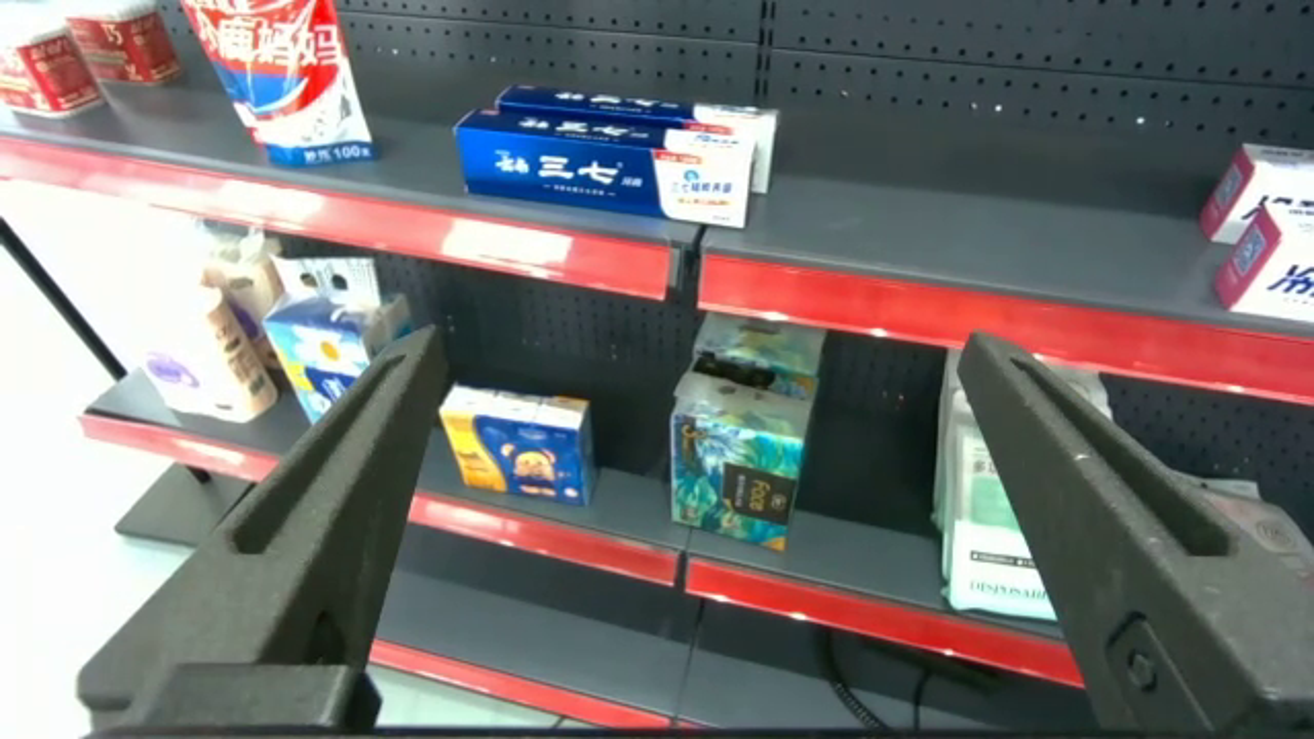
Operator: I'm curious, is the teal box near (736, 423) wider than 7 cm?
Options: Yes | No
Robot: Yes
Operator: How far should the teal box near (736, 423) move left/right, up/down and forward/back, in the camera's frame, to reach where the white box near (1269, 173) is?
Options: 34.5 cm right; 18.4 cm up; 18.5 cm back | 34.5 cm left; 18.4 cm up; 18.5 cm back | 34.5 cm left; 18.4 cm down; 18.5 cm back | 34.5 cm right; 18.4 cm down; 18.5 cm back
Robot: 34.5 cm right; 18.4 cm up; 18.5 cm back
